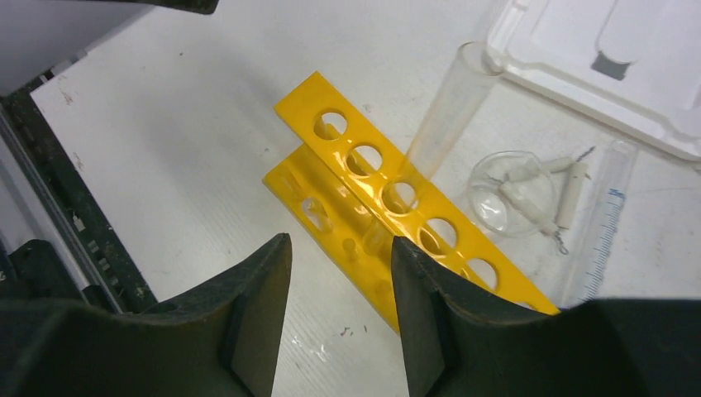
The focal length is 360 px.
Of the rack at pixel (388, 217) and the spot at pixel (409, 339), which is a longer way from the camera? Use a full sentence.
From the camera's viewpoint, the farther of the rack at pixel (388, 217) and the spot at pixel (409, 339) is the rack at pixel (388, 217).

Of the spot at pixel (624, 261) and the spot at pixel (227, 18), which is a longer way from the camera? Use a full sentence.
From the camera's viewpoint, the farther of the spot at pixel (624, 261) and the spot at pixel (227, 18) is the spot at pixel (227, 18).

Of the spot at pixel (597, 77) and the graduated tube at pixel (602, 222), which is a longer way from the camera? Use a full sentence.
From the camera's viewpoint, the farther of the spot at pixel (597, 77) and the graduated tube at pixel (602, 222) is the spot at pixel (597, 77).

